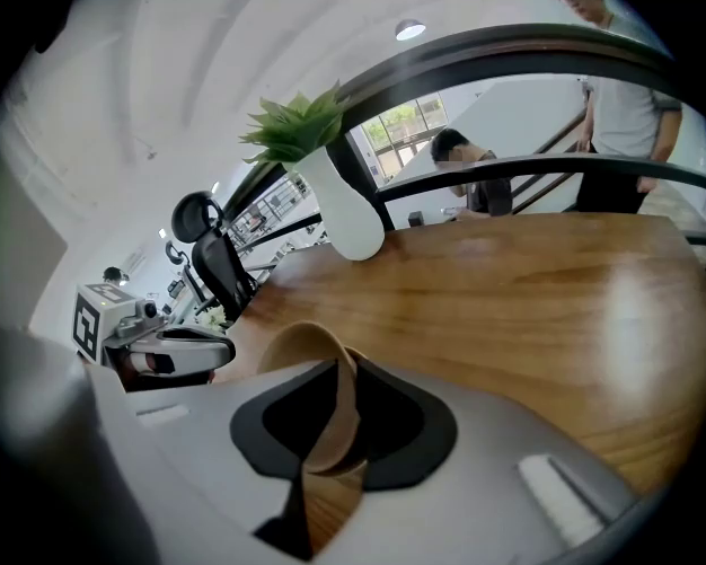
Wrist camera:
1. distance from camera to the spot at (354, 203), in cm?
Estimated at 26.8 cm.
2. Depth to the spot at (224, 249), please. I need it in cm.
It's roughly 73.8 cm from the lens.
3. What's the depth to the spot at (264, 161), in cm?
That's 19.4 cm.
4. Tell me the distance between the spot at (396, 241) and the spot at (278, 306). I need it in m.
roughly 0.303 m
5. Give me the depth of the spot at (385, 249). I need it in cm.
It's 32.2 cm away.
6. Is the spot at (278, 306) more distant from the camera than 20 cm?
yes
